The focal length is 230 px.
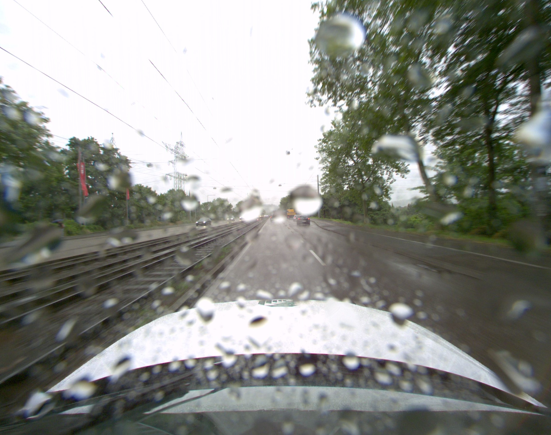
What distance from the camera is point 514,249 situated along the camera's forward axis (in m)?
7.81

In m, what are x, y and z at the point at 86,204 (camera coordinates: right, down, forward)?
(-28.28, -1.89, 34.81)

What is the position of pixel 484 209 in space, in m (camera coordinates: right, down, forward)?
(17.09, -0.66, 19.24)

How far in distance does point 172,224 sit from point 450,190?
159 ft

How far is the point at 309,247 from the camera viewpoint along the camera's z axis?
37.6 ft

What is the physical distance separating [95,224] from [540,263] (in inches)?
1788

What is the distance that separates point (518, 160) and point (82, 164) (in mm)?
51703

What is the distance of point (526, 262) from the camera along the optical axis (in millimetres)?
6068

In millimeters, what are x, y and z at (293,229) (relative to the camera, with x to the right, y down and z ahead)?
(2001, 1326, 25922)

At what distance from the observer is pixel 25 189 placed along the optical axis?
29761 millimetres

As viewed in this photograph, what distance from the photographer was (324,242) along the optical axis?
13.4 m

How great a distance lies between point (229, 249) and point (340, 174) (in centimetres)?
1451

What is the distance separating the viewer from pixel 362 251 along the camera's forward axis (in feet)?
31.7

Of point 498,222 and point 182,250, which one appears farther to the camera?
point 498,222

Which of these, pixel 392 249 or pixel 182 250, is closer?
pixel 392 249

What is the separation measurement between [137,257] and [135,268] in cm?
348

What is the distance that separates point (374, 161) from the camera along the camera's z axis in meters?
20.7

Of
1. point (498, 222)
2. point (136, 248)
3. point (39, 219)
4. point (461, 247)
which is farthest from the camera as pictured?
point (39, 219)

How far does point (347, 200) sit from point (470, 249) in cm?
2498

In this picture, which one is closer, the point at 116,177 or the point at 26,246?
the point at 26,246

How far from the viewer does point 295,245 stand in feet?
40.1

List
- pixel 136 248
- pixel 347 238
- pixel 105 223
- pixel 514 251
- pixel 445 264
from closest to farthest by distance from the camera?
pixel 445 264
pixel 514 251
pixel 136 248
pixel 347 238
pixel 105 223

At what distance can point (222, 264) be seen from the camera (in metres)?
6.97
